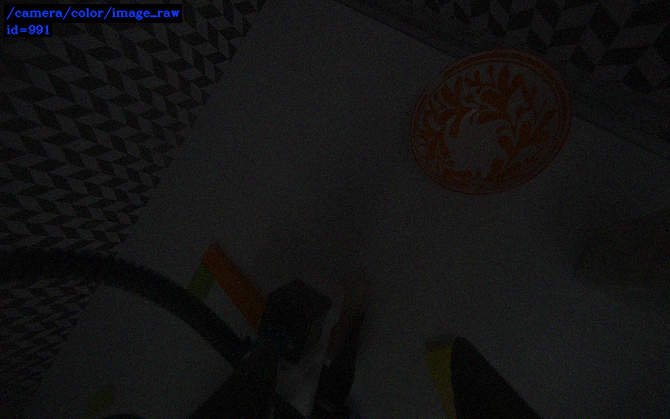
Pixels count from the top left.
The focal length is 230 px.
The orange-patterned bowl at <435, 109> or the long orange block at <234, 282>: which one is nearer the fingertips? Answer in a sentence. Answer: The orange-patterned bowl is closer.
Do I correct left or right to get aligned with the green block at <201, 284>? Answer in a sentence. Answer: I'd say left.
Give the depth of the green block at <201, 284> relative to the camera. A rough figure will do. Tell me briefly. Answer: Maybe 0.35m.
